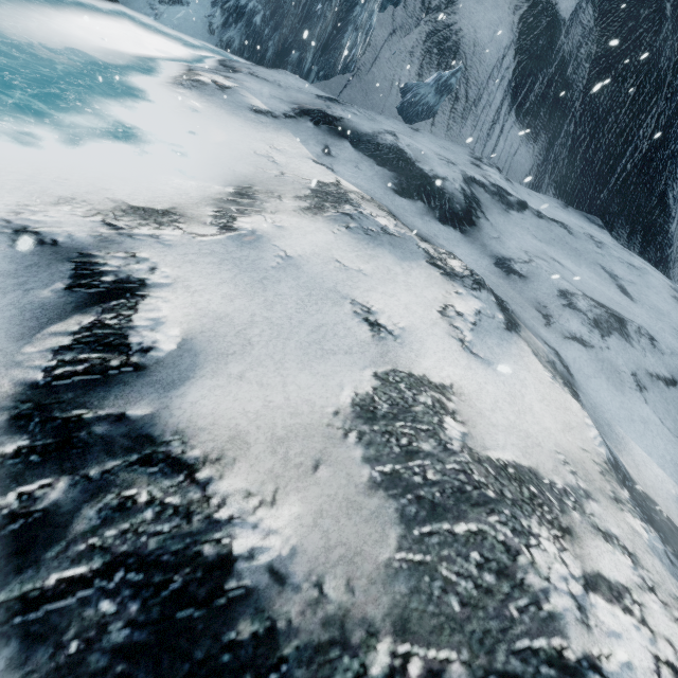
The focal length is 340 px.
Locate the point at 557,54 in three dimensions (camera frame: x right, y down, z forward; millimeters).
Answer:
(8500, -11052, 13172)

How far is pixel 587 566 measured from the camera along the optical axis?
5.48 feet

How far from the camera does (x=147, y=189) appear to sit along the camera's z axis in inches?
145

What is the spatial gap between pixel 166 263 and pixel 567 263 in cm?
928

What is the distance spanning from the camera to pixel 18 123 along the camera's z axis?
388cm

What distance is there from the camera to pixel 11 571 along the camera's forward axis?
4.43 feet

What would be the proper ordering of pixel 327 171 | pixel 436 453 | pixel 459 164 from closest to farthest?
pixel 436 453 → pixel 327 171 → pixel 459 164

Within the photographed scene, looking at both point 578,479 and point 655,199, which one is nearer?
point 578,479

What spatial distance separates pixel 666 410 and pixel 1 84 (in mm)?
10084

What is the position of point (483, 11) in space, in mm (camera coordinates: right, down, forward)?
(5605, -12709, 13141)

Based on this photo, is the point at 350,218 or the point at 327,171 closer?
the point at 350,218

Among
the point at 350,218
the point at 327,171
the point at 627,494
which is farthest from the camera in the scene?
the point at 327,171

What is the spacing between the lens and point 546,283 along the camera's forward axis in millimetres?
6133

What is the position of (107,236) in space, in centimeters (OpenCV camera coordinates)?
(-184, -81, 270)

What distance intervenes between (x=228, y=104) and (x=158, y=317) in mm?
6134

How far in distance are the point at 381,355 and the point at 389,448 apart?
0.87 meters

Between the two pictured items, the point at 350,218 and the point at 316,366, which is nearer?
the point at 316,366

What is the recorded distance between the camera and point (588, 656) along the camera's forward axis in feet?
4.34

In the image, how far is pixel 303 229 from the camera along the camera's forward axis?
12.3ft

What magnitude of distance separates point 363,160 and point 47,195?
548 centimetres

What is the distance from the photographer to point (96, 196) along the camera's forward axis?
10.5 ft

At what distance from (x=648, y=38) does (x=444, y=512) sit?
20.3 meters

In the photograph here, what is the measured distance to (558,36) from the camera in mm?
13133
